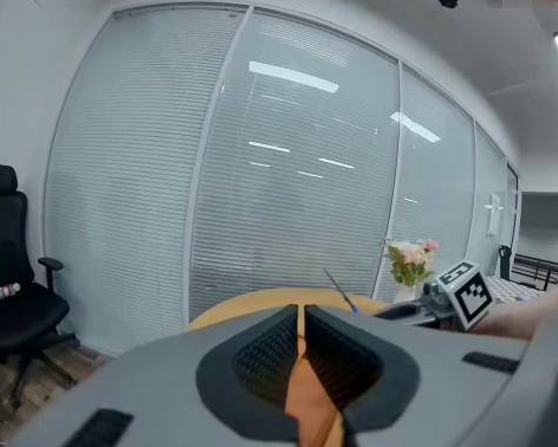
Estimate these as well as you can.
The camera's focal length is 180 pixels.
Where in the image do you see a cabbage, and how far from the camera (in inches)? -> I don't see the cabbage anywhere in the frame.
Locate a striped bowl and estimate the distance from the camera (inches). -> I can't tell, because I don't see any striped bowl.
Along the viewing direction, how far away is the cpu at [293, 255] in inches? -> I can't see the cpu here.
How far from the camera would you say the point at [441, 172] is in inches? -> It's 39.9 inches away.
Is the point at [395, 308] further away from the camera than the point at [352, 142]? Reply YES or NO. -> NO
